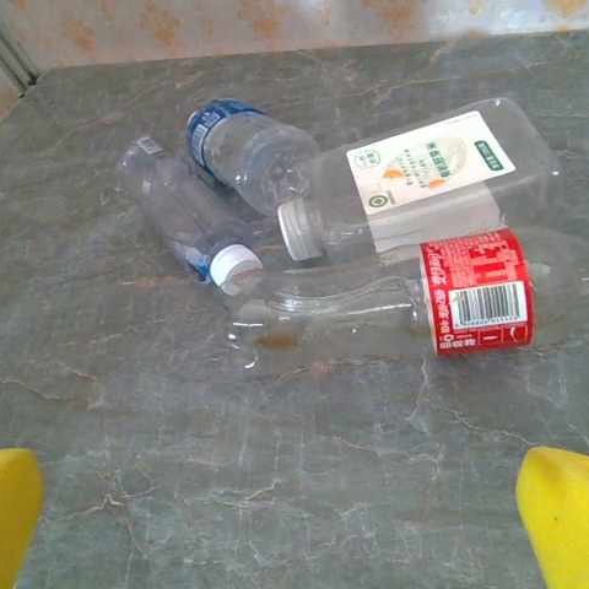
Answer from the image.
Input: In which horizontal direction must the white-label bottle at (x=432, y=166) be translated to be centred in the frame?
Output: left
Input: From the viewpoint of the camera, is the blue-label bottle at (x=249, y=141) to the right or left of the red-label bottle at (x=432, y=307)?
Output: left
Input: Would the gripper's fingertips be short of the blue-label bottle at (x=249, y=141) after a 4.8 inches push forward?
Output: yep
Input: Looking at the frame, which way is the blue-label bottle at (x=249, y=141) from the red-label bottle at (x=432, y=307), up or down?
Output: up
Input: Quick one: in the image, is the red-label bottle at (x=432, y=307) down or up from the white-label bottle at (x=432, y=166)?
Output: down
